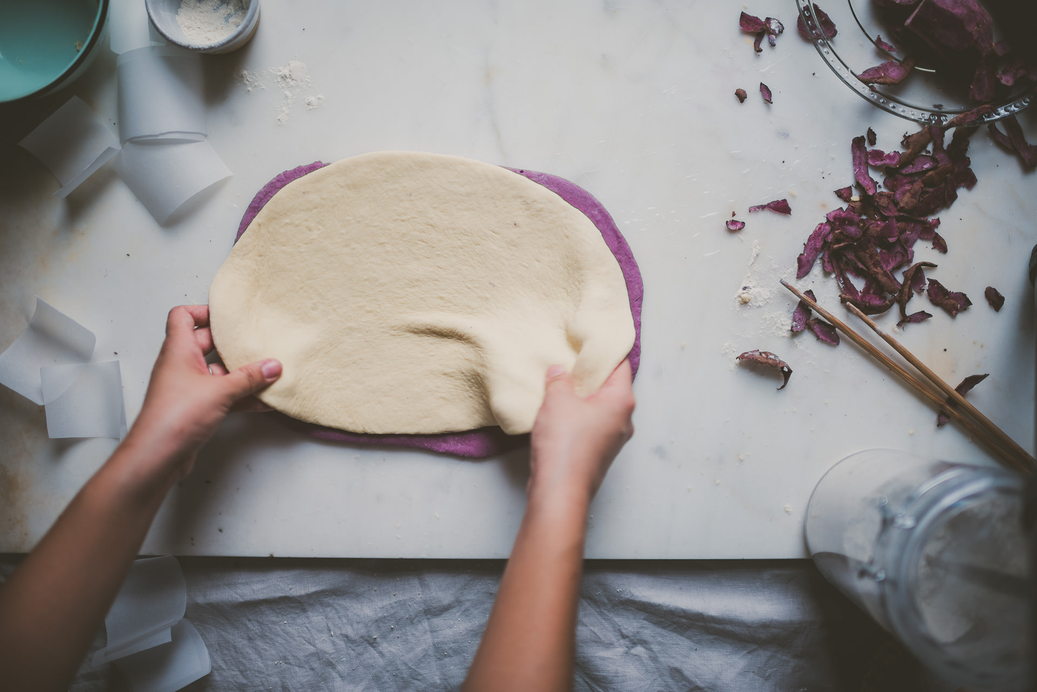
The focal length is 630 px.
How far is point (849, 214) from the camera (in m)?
0.458
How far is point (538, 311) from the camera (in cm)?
43.4
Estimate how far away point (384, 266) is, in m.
0.435
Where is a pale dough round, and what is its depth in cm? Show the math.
Pixel: (421, 297)
Edges: (209, 291), (626, 300)
Size in pixels = sqrt((626 - 209)**2 + (300 - 291)**2) = 417 px
Actual size ~ 28.4 cm
Distance from the camera = focal length * actual size / size in pixels = 630 * 28.4 / 417 = 42.9 cm
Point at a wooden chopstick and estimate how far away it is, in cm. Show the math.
Pixel: (914, 381)
Edges: (783, 280), (1030, 470)
Size in pixels = sqrt((1030 - 783)**2 + (470 - 280)**2) = 312 px
Actual size ~ 22.4 cm
Distance from the camera = focal length * actual size / size in pixels = 630 * 22.4 / 312 = 45.2 cm
